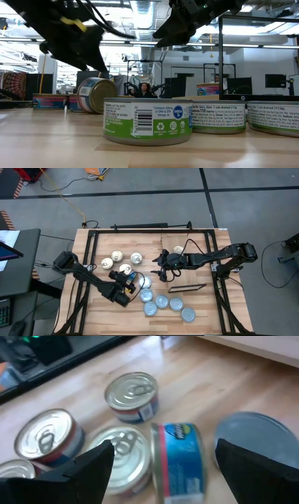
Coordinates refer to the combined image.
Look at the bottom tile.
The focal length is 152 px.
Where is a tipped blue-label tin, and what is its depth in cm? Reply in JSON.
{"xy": [180, 458], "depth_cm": 13.1}
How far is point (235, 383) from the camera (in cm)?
26.9
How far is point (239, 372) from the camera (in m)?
0.283
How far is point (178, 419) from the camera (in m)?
0.245
